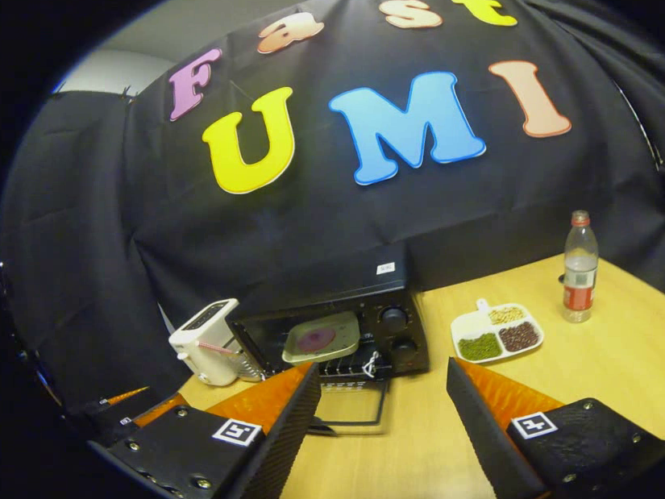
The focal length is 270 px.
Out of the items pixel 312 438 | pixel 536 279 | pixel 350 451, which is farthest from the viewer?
pixel 536 279

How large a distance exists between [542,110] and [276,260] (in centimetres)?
87.6

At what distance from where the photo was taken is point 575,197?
0.45m

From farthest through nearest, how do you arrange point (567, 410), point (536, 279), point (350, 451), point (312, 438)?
1. point (536, 279)
2. point (312, 438)
3. point (350, 451)
4. point (567, 410)

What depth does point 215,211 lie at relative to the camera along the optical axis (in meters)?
0.72

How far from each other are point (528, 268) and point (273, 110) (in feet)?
2.78

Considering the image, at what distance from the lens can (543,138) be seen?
43.9cm

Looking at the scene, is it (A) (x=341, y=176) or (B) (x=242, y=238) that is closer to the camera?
(A) (x=341, y=176)

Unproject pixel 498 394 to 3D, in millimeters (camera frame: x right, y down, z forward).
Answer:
(70, 73, 79)

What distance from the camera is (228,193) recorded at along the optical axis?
692mm

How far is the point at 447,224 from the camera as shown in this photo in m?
0.57

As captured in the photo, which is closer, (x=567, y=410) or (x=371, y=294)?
(x=567, y=410)

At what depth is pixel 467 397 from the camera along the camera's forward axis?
3.48 inches

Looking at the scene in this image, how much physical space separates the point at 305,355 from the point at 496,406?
0.39 meters

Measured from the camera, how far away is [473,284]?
1.944 feet

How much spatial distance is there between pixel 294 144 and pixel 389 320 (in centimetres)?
52.6

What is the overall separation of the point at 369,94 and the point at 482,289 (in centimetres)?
62.1

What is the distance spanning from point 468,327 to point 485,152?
1.497 ft

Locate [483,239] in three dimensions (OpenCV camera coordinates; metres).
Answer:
(0.364, -0.030, 0.554)

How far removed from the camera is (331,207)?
62.7 centimetres

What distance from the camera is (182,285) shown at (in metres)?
0.78

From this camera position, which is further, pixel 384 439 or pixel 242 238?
pixel 242 238

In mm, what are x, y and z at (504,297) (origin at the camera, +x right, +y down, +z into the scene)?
(382, 124, 481)
